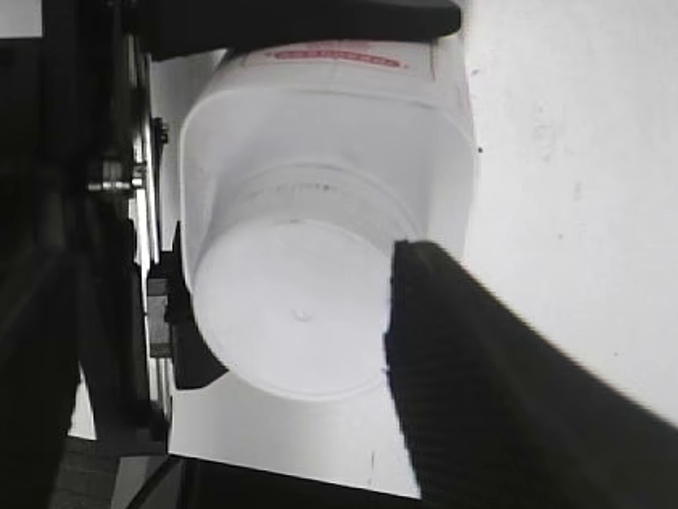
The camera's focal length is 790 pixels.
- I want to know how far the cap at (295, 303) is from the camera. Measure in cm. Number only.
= 12.7
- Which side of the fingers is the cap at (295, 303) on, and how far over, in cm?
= right: 1.0
